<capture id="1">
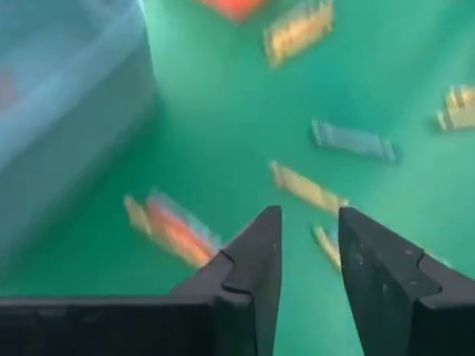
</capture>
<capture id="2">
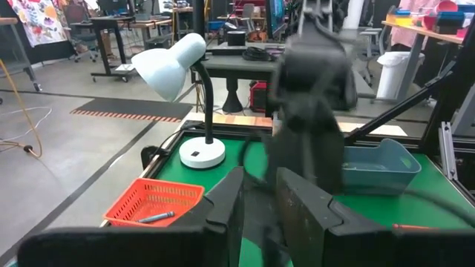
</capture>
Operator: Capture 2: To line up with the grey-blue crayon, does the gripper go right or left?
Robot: left
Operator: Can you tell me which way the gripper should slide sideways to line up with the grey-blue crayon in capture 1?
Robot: right
